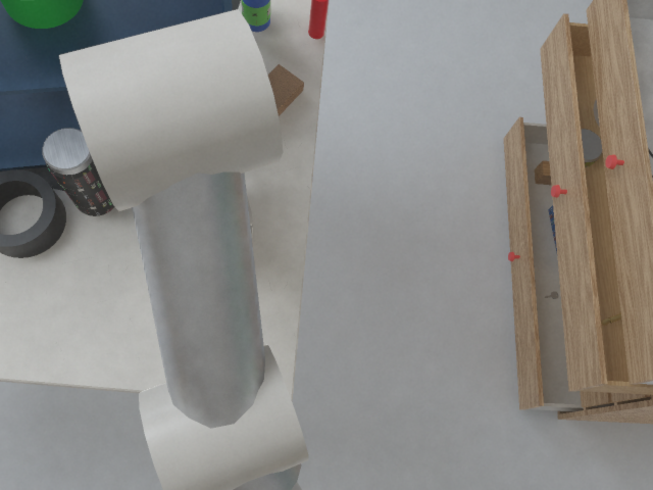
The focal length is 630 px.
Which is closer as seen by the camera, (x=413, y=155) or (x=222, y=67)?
(x=222, y=67)

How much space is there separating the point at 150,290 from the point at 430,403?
133.3 cm

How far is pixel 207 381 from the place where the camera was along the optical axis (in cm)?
48.5

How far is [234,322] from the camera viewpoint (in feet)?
1.554

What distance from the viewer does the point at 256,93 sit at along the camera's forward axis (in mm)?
396

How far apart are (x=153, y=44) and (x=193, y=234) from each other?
0.125 meters

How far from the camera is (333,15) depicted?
205.3 cm

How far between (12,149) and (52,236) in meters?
0.151

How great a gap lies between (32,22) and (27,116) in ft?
0.677

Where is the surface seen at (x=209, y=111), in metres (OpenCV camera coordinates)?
(-0.072, -0.082, 0.390)

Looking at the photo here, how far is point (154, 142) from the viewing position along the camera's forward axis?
387 mm

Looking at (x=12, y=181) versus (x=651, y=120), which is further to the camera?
(x=651, y=120)

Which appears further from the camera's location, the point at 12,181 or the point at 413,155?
the point at 413,155

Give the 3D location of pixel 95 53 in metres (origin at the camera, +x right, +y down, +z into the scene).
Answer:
(-0.144, -0.119, 0.391)

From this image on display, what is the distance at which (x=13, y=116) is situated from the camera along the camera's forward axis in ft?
2.957

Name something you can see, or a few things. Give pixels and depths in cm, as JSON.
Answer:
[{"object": "jar", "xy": [77, 170], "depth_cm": 74.4}]

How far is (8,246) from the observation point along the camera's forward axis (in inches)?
31.52

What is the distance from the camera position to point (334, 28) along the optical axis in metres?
2.038
